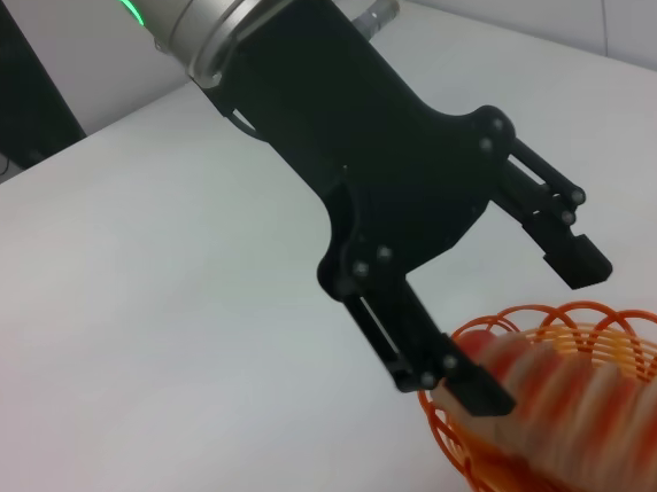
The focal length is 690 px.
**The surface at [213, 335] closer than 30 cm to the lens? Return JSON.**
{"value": false}

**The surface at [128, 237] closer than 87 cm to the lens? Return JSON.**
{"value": true}

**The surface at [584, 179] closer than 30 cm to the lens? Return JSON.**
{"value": false}

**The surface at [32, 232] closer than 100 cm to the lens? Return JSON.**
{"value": true}

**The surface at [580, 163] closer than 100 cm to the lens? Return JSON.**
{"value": true}

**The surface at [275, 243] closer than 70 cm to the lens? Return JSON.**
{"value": true}

